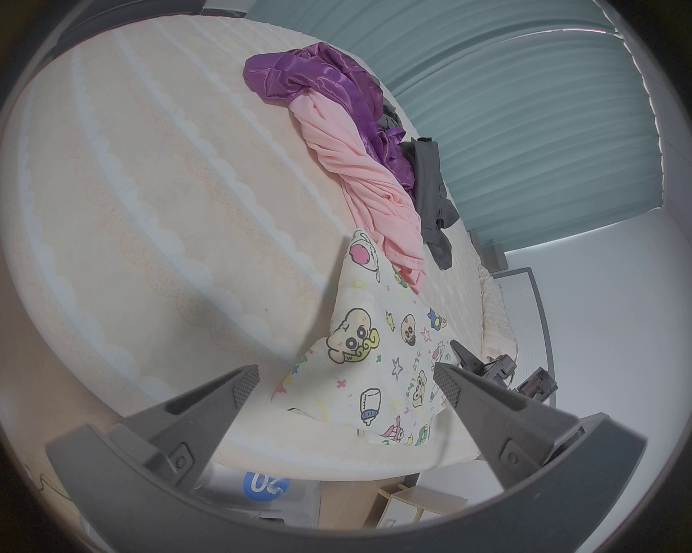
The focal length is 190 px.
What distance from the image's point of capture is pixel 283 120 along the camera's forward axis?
0.19 m

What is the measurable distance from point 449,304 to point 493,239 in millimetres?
1698

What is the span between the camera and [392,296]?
0.20 m

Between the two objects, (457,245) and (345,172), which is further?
(457,245)

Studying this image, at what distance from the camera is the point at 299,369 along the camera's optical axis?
132 mm

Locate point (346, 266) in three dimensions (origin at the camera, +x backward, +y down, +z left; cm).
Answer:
(-17.9, -1.0, -0.1)

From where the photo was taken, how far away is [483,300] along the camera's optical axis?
101.0 centimetres

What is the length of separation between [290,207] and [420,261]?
18.8cm

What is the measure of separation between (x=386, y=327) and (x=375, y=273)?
5.4cm

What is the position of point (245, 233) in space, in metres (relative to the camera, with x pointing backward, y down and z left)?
(-0.141, -0.036, 0.081)

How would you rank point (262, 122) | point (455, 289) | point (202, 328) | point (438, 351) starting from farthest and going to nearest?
1. point (455, 289)
2. point (438, 351)
3. point (262, 122)
4. point (202, 328)

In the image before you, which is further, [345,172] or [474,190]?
[474,190]

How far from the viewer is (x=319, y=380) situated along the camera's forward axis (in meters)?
0.13

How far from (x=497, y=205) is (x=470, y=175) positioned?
1.235 feet

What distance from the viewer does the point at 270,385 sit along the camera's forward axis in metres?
0.13

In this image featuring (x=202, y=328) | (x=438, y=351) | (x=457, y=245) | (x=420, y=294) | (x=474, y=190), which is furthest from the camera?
(x=474, y=190)

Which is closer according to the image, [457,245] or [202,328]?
[202,328]

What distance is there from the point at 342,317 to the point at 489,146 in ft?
5.51

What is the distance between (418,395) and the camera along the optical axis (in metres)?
0.21

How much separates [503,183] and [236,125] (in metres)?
1.80

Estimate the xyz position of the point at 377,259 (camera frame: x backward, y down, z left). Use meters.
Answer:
(-0.201, -0.018, -0.036)

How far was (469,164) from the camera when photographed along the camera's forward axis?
1.15 metres

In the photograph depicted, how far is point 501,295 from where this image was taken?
4.026ft
